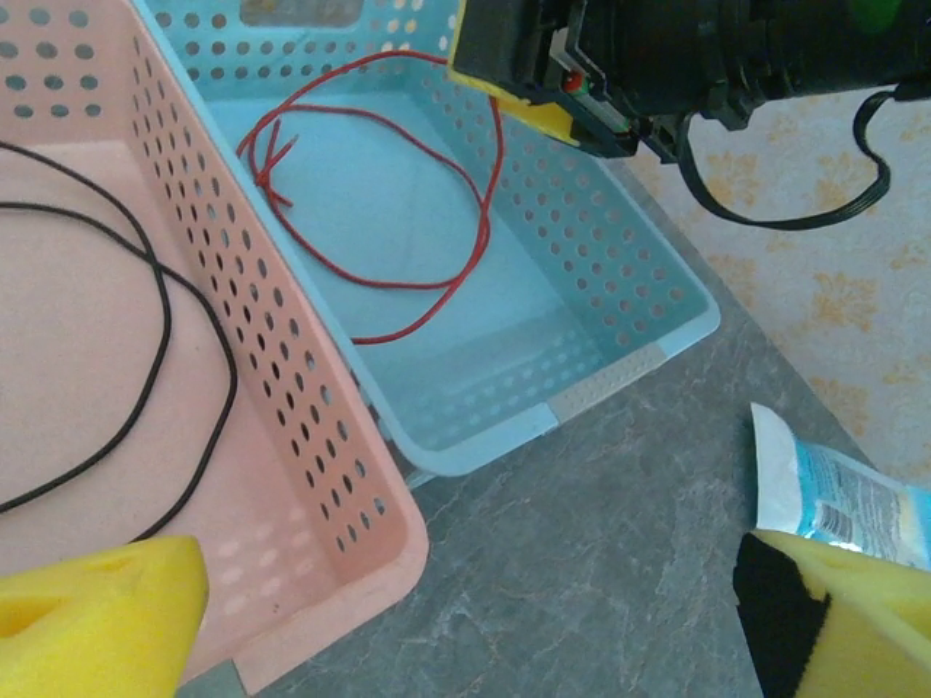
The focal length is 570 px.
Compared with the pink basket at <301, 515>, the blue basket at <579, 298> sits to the right in the photo.
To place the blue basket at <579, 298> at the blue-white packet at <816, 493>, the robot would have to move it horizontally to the right in the image.
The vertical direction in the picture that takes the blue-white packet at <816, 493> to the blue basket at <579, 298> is up.
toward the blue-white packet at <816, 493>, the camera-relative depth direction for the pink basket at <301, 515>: farther
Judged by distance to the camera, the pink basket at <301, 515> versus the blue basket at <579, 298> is closer.
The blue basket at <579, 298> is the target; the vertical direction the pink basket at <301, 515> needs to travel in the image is up.
